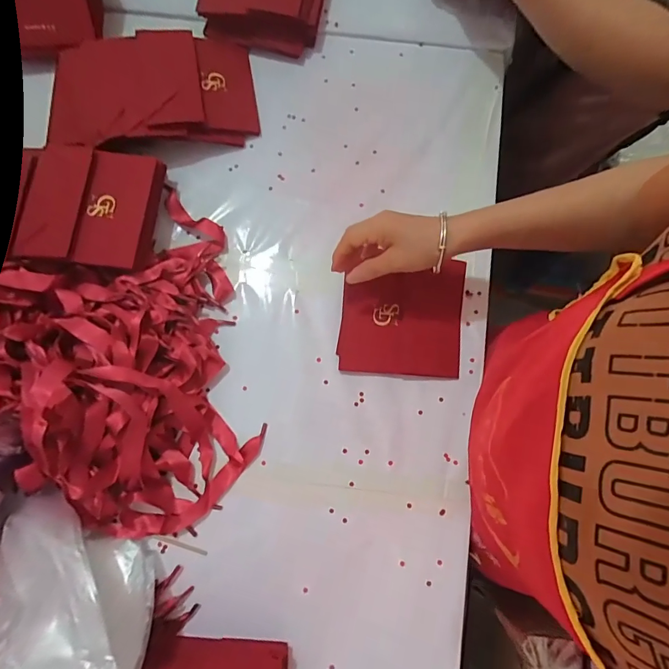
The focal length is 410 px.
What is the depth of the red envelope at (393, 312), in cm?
47.6
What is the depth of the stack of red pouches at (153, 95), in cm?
50.9
